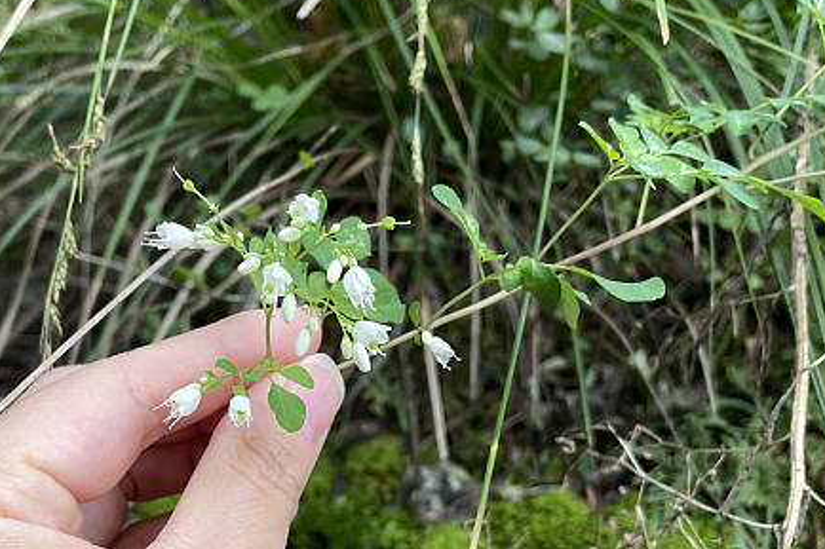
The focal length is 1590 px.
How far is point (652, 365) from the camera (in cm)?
33.2
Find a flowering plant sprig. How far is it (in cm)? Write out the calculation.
Position in the image: (301, 297)
Opposite edges: (164, 403), (396, 221)
Size in the image = √((396 − 164)² + (403 − 221)²) = 295 px
Real size ≈ 4.2 cm
Depth = focal length × real size ÷ size in the image = 1590 × 4.2 ÷ 295 = 22.6 cm
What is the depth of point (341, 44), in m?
0.353
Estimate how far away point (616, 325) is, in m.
0.331
